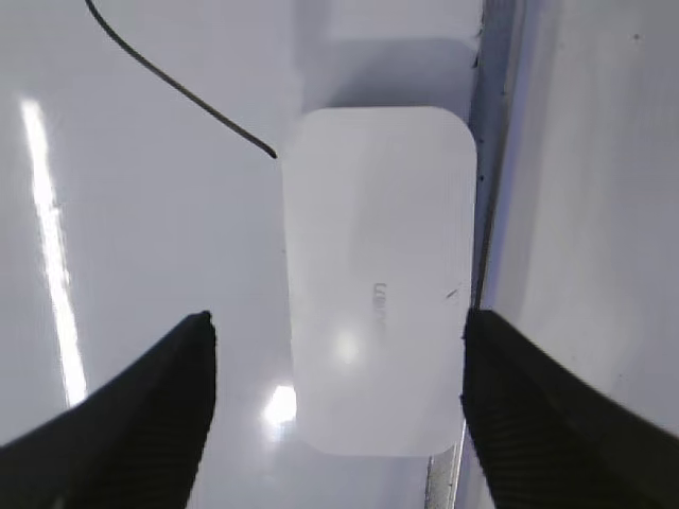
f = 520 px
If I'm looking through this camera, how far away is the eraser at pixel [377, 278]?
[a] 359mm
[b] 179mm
[b]
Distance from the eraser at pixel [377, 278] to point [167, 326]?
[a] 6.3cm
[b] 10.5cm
[b]
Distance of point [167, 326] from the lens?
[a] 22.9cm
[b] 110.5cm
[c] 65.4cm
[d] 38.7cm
[a]
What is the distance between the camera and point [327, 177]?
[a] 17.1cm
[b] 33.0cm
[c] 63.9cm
[a]
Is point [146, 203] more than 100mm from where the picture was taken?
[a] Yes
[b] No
[a]
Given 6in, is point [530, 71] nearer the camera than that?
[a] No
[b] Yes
[a]
